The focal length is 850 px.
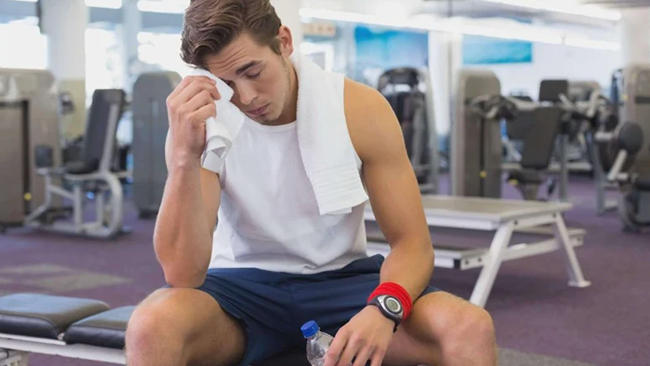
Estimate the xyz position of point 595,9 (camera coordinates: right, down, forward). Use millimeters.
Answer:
(4198, -2684, 13130)

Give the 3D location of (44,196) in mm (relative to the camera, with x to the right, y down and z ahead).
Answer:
(-2200, 109, 6630)

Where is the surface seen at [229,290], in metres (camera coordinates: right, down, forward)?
(-0.19, 0.21, 1.65)

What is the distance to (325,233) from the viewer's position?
1724 millimetres

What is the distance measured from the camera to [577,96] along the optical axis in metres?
9.62

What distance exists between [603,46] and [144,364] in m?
18.8

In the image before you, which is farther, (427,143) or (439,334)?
(427,143)

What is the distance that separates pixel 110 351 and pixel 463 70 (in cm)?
520

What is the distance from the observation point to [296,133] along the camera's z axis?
5.60ft

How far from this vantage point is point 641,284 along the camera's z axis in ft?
13.5

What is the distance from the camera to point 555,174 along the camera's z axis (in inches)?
276

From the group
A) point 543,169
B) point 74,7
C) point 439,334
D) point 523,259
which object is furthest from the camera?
point 74,7

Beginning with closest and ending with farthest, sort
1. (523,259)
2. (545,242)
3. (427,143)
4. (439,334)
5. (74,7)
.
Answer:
(439,334) < (545,242) < (523,259) < (427,143) < (74,7)

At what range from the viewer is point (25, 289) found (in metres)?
4.23

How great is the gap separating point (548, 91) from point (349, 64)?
5980 mm

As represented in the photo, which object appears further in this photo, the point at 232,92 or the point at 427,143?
the point at 427,143

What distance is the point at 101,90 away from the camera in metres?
5.98

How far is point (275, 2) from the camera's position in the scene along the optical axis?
597cm

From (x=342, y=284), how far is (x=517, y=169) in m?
4.87

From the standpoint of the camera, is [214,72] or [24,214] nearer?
[214,72]

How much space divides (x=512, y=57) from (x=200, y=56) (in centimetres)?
1778

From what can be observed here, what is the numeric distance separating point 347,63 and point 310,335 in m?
11.5

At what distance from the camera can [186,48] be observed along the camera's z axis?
1589 millimetres
